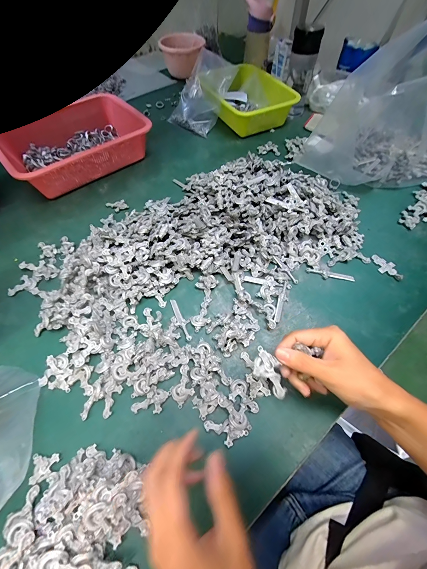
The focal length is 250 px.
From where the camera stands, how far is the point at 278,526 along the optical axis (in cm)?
33.3

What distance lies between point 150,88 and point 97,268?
0.802 meters

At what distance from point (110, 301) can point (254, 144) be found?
558mm

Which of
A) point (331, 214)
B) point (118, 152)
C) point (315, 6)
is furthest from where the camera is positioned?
point (315, 6)

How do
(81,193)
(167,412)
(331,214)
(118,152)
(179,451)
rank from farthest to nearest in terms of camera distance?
(118,152) > (81,193) > (331,214) > (167,412) > (179,451)

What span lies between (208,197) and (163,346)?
12.02 inches

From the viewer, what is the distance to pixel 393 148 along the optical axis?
57.3 cm

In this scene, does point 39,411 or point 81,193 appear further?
point 81,193

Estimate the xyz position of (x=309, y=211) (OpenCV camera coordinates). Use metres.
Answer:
(0.178, -0.135, 0.470)

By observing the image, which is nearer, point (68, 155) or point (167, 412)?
point (167, 412)

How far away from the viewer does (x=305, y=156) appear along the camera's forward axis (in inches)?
24.36

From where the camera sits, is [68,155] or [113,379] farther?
[68,155]

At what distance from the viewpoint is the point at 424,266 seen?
0.434 m

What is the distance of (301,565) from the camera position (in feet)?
0.972

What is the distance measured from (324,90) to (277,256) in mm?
683

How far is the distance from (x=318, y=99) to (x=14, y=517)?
1125 mm

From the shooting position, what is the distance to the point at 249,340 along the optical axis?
0.367 meters

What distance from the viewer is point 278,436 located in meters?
0.306

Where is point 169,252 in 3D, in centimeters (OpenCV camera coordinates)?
(-7.1, -5.1, 40.9)

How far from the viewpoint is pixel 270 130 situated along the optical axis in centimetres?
70.7

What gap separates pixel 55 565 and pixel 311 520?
11.47 inches

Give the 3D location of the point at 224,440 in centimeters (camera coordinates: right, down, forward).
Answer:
(1.2, 18.5, 30.0)

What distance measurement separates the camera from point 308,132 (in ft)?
2.223
